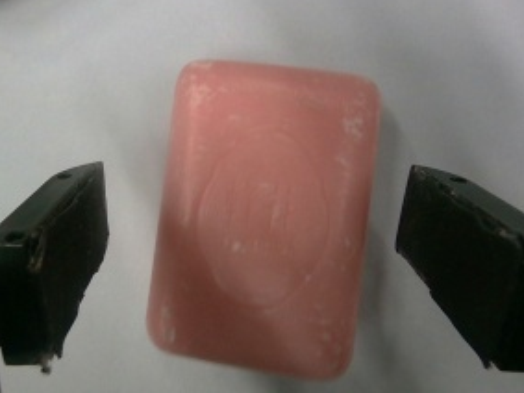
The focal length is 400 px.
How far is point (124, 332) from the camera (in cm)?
12.9
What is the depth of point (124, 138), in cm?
13.1
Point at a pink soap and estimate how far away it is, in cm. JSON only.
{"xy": [254, 286], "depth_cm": 9.6}
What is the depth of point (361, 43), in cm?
12.5
